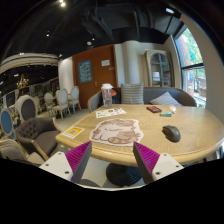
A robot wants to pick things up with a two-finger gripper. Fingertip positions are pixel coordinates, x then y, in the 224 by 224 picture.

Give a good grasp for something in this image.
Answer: [[168, 138], [181, 135]]

